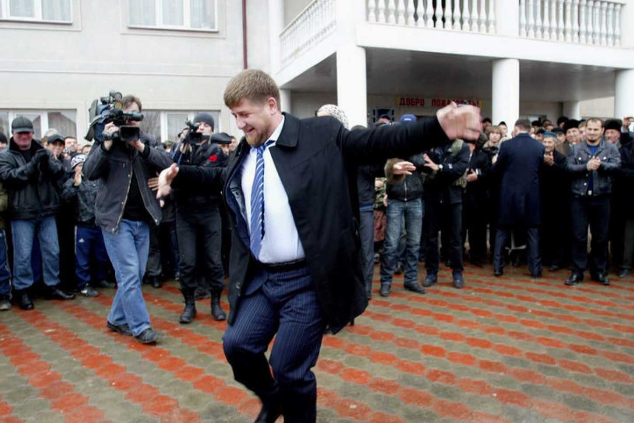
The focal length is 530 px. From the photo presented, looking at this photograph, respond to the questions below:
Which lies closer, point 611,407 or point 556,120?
point 611,407

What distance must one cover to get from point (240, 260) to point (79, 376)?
7.83ft

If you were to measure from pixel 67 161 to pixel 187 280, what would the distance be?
3.27 meters

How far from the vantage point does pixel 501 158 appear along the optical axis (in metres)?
7.58

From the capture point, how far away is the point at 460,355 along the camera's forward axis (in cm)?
456

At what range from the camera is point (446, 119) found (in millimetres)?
2196

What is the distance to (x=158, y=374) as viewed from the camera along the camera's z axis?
432 cm

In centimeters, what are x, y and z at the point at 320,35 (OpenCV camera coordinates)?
(8, -387, 1174)

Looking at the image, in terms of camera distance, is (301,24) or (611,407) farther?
(301,24)

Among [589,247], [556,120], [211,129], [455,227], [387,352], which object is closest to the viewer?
[387,352]

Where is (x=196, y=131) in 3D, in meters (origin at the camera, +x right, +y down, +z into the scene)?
(-1.08, -0.72, 4.75)

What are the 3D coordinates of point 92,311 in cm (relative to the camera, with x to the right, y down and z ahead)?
(-277, 123, 641)

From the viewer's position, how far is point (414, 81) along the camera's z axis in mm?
14777

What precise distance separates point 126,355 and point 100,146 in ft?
6.33

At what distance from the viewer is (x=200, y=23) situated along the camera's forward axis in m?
13.8

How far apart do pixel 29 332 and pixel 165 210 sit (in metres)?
2.39

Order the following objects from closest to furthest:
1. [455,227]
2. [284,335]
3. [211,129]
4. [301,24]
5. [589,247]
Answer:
[284,335], [211,129], [455,227], [589,247], [301,24]

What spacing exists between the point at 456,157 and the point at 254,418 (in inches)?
170

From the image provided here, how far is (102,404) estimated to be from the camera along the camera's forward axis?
3765 mm

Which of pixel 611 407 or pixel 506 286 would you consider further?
pixel 506 286

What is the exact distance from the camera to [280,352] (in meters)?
2.69

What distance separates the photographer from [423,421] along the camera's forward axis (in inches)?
133

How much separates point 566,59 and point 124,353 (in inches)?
467
